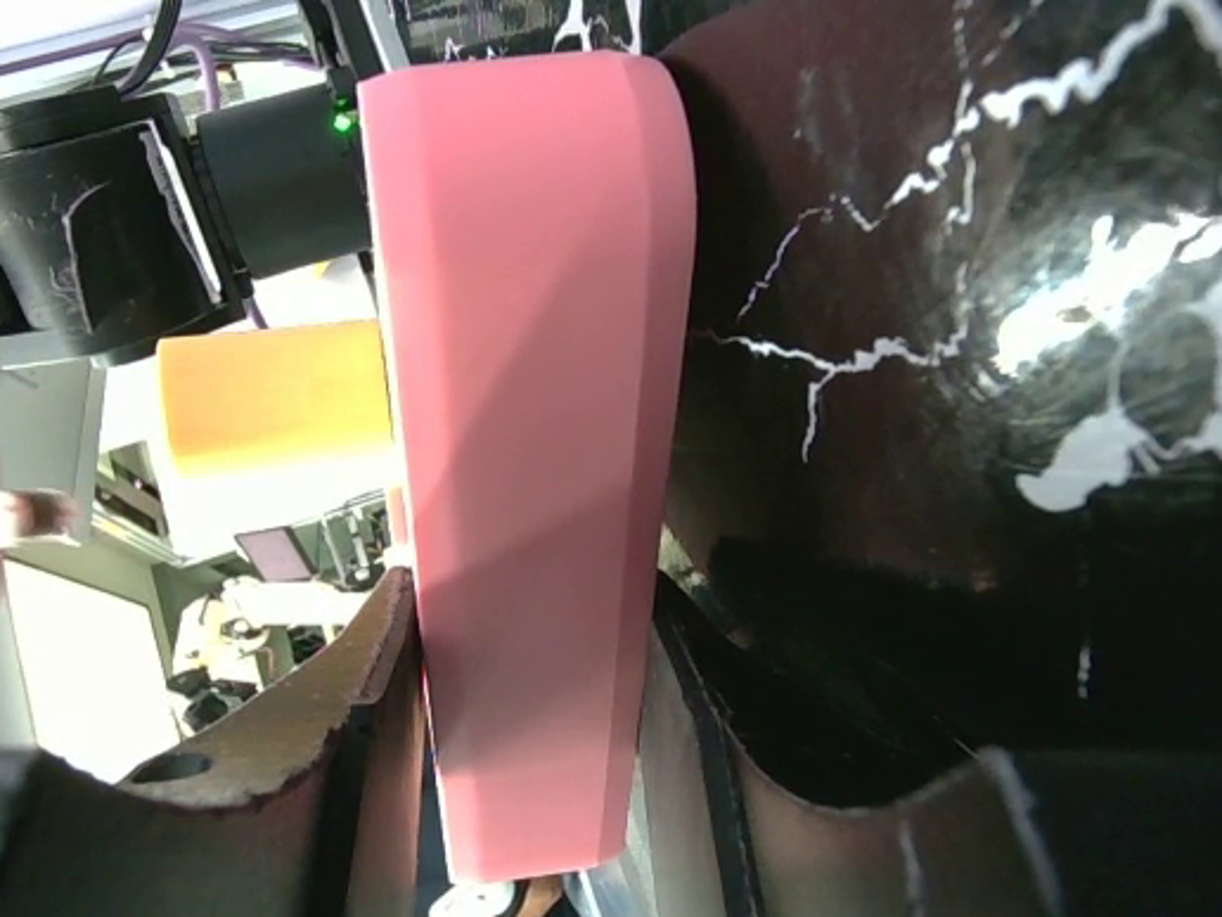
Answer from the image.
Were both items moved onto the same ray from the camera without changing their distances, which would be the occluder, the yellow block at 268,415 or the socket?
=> the socket
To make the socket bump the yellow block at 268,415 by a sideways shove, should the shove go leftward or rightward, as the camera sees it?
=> leftward
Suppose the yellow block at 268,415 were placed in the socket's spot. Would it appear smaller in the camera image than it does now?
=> no
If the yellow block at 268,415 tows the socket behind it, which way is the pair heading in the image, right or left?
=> left
